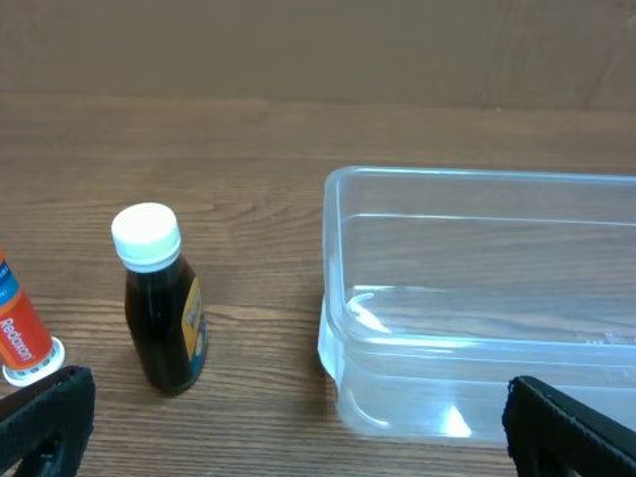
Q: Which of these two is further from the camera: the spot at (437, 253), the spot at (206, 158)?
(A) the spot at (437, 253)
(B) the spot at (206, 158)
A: (B)
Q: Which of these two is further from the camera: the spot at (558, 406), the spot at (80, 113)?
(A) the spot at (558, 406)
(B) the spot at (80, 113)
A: (B)
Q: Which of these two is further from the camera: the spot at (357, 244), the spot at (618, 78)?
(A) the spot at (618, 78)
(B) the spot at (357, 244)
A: (A)
